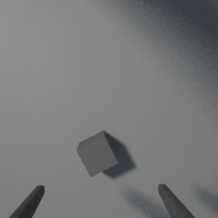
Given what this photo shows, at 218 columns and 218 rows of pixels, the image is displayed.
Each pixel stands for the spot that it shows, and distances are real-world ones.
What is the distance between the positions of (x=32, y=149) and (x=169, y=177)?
14.3 cm

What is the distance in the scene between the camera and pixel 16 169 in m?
0.184

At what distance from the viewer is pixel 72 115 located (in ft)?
0.600

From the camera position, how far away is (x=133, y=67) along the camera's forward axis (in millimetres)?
183

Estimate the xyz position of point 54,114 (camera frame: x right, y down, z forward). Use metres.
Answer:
(-0.054, 0.006, 0.182)

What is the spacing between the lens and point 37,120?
18.1 cm

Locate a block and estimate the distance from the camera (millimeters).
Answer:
(97,153), 159 millimeters

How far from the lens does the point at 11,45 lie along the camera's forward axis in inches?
6.89

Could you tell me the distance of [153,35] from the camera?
0.596 ft

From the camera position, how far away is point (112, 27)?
0.179 meters

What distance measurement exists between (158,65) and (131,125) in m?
0.065

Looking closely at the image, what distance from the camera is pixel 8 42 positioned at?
0.573ft

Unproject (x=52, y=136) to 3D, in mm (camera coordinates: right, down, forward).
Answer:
(-56, 28, 183)

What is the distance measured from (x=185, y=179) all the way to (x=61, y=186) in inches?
5.09

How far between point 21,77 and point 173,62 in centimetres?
15.0
